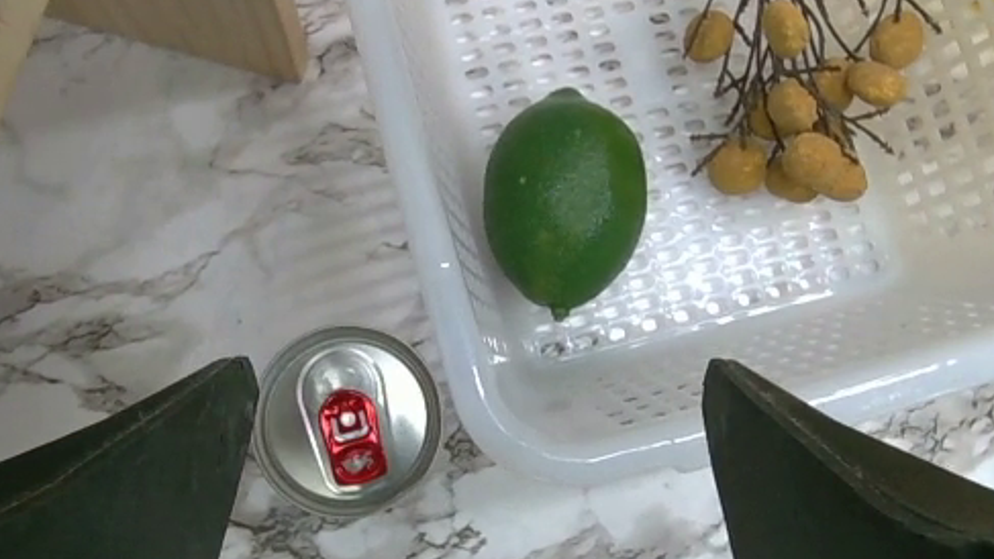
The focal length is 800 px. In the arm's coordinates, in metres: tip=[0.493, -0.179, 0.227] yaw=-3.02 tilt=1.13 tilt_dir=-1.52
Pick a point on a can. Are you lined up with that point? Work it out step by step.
Can: pixel (348, 415)
Where the gripper would land if lowered straight down: (453, 415)
Error right in the image ≈ -0.028 m
Error up in the image ≈ -0.001 m
Image right, in the arm's axes = (cos(yaw), sin(yaw)) = (cos(-3.02), sin(-3.02)) = (-0.993, -0.121)
Image up, in the arm's axes = (-sin(yaw), cos(yaw)) = (0.121, -0.993)
Move = error right · image right + error up · image up = -0.028 · (-0.993, -0.121) + (-0.001) · (0.121, -0.993) = (0.028, 0.004) m
New position = tip + move = (0.493, -0.179) + (0.028, 0.004) = (0.521, -0.175) m
Distance to move = √(0.028² + 0.004²) = 0.028 m
Lined up (within 0.02 m)? 0.028 ≥ 0.02, so no
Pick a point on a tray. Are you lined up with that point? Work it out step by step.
Tray: pixel (443, 29)
Where the gripper would land if lowered straight down: (453, 415)
Error right in the image ≈ 0.000 m
Error up in the image ≈ 0.190 m
Image right, in the arm's axes = (cos(yaw), sin(yaw)) = (cos(-3.02), sin(-3.02)) = (-0.993, -0.121)
Image up, in the arm's axes = (-sin(yaw), cos(yaw)) = (0.121, -0.993)
Move = error right · image right + error up · image up = 0.000 · (-0.993, -0.121) + 0.190 · (0.121, -0.993) = (0.023, -0.189) m
New position = tip + move = (0.493, -0.179) + (0.023, -0.189) = (0.516, -0.368) m
Distance to move = √(0.023² + (-0.189)²) = 0.190 m
Lined up (within 0.02 m)? 0.190 ≥ 0.02, so no
